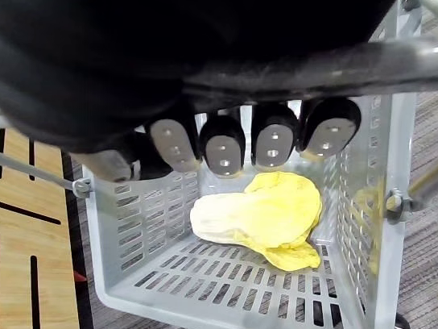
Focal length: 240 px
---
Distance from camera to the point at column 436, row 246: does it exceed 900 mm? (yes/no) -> No
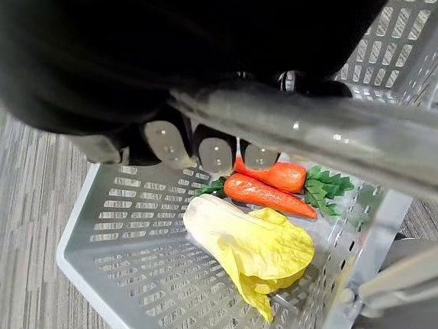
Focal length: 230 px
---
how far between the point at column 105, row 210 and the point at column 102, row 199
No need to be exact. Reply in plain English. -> It comes to 16 mm.
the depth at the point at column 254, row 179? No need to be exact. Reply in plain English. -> Around 361 mm.
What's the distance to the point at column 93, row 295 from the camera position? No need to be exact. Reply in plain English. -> Depth: 200 mm.
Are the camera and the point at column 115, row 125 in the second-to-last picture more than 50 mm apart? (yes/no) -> Yes
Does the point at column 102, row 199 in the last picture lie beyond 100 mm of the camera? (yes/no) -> Yes
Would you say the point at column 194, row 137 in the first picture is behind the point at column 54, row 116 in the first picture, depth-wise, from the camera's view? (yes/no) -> Yes
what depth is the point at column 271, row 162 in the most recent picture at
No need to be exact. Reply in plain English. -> It's 92 mm away.
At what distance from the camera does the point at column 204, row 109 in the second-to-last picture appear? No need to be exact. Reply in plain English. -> 78 mm from the camera.
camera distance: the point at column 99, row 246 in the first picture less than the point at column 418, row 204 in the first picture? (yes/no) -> No
